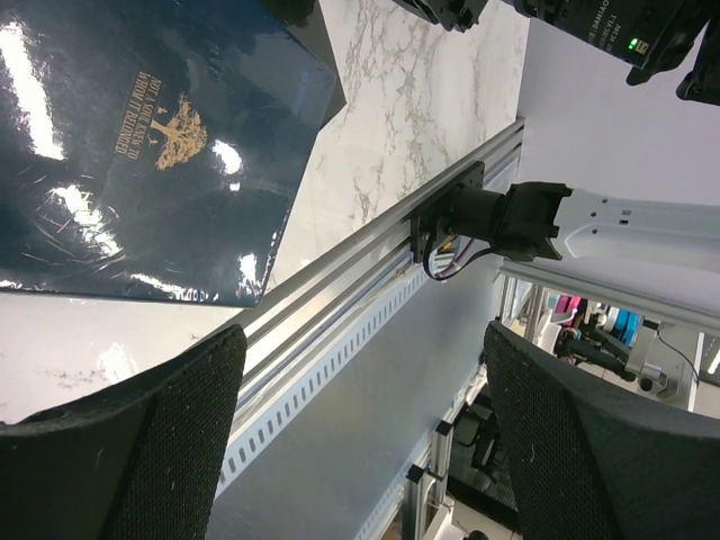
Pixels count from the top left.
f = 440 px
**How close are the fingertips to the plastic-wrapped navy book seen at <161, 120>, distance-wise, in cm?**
My estimate: 12.3 cm.

